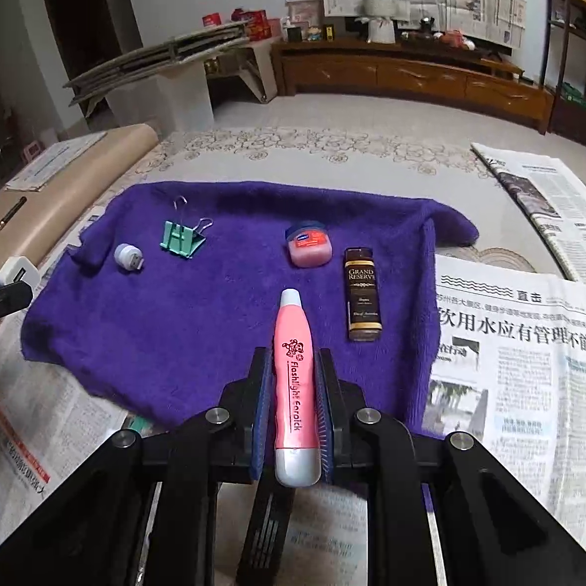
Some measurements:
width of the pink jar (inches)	1.3
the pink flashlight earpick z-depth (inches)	4.4
